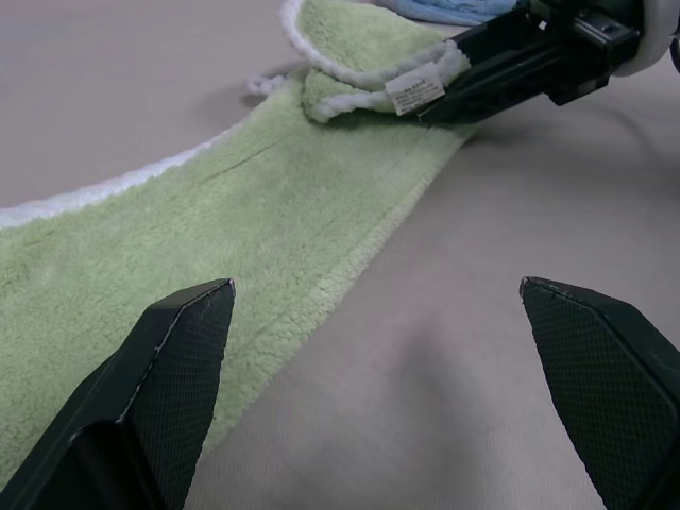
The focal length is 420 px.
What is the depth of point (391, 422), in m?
0.124
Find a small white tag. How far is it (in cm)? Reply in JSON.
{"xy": [417, 87], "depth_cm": 19.6}
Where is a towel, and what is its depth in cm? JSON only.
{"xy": [282, 206], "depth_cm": 17.2}
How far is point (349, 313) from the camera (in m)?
0.148
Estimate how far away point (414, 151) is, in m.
0.201
